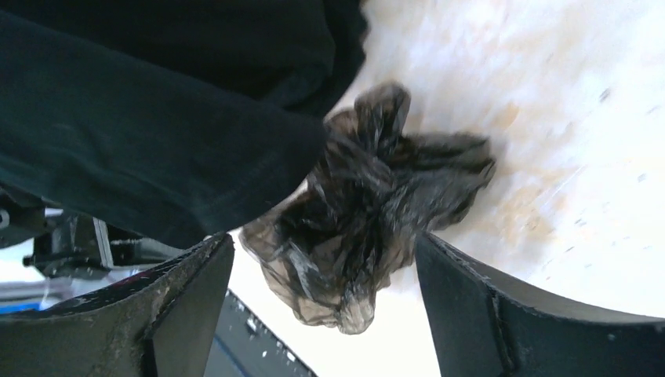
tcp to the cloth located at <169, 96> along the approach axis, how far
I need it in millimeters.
31mm
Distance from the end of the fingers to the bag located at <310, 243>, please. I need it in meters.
0.063m
